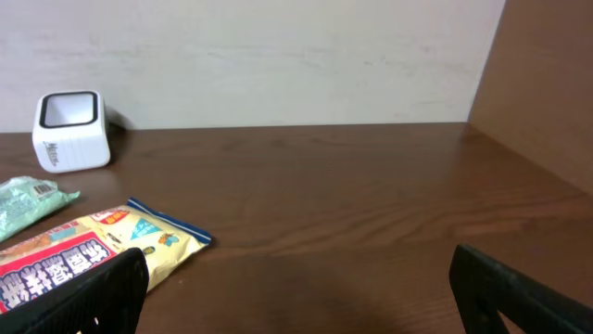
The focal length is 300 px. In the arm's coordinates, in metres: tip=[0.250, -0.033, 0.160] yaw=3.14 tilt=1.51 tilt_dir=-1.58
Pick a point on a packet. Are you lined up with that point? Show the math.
Packet: at (31, 198)
Going straight down, the gripper lands: below the picture
Offset right in the picture ≈ -0.300 m
Offset up in the picture ≈ 0.217 m
Picture right, in the arm's axes = (cos(yaw), sin(yaw)) = (cos(3.14), sin(3.14)) = (-1.000, 0.002)
Picture up, in the arm's axes = (-sin(yaw), cos(yaw)) = (-0.002, -1.000)
Move = offset right × picture right + offset up × picture up = -0.300 × (-1.000, 0.002) + 0.217 × (-0.002, -1.000) = (0.300, -0.218) m
New position = tip + move = (0.250, -0.033) + (0.300, -0.218) = (0.550, -0.251) m
Length of the move = √(0.300² + (-0.218)²) = 0.371 m
Lined up (within 0.02 m)? 0.371 ≥ 0.02, so no
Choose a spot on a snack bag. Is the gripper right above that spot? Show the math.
Snack bag: at (58, 254)
Going straight down, the gripper lands: below the picture
Offset right in the picture ≈ -0.201 m
Offset up in the picture ≈ 0.123 m
Picture right, in the arm's axes = (cos(yaw), sin(yaw)) = (cos(3.14), sin(3.14)) = (-1.000, 0.002)
Picture up, in the arm's axes = (-sin(yaw), cos(yaw)) = (-0.002, -1.000)
Move = offset right × picture right + offset up × picture up = -0.201 × (-1.000, 0.002) + 0.123 × (-0.002, -1.000) = (0.201, -0.123) m
New position = tip + move = (0.250, -0.033) + (0.201, -0.123) = (0.451, -0.156) m
Length of the move = √(0.201² + (-0.123)²) = 0.236 m
Lined up (within 0.02 m)? 0.236 ≥ 0.02, so no
